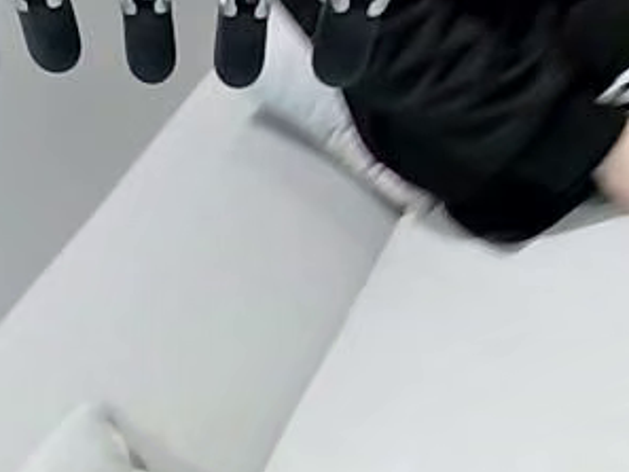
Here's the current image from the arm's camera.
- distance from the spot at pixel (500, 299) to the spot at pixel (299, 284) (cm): 25.6
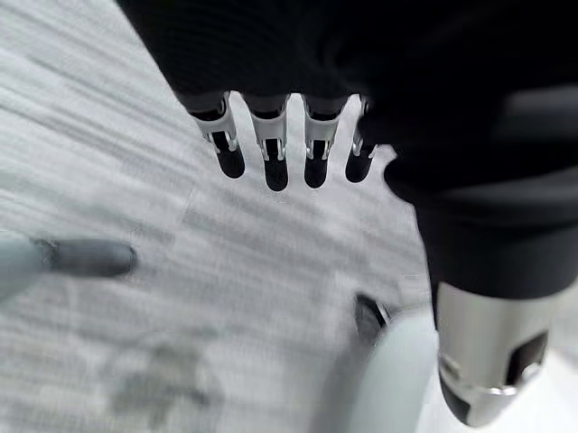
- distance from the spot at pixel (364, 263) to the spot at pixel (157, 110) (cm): 56.6
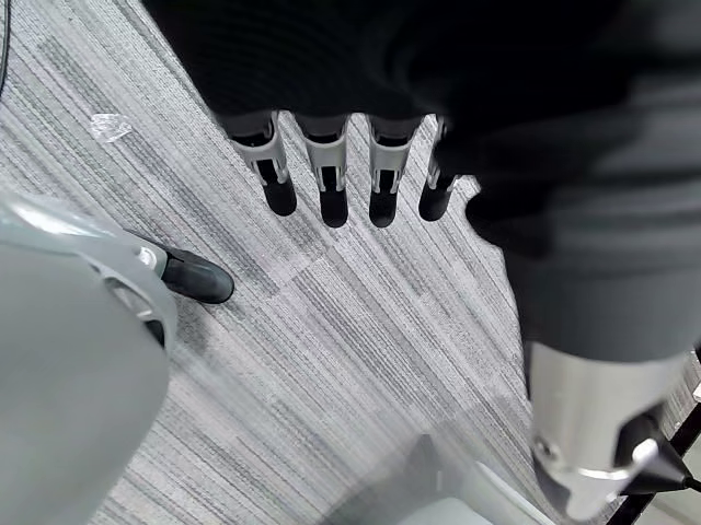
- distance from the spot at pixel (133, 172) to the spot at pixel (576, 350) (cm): 60.5
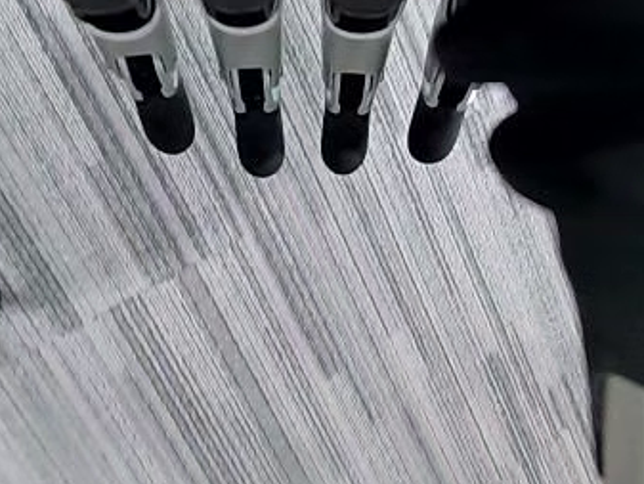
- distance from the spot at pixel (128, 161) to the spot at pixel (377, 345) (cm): 33.8
